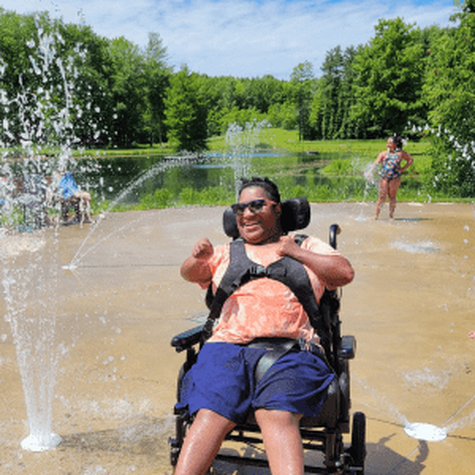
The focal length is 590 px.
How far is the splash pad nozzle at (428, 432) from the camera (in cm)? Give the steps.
Edges: (404, 429), (446, 434)
Real size ≈ 26.3 cm
Size in the image = √((446 - 404)² + (434 - 429)²) = 42 px
Depth = focal length × real size / size in the image = 590 × 26.3 / 42 = 369.5 cm
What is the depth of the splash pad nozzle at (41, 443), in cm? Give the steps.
Edges: (20, 443), (61, 441)
Real size ≈ 24.3 cm
Size in the image = √((61 - 20)² + (443 - 441)²) = 41 px
Depth = focal length × real size / size in the image = 590 × 24.3 / 41 = 349.7 cm
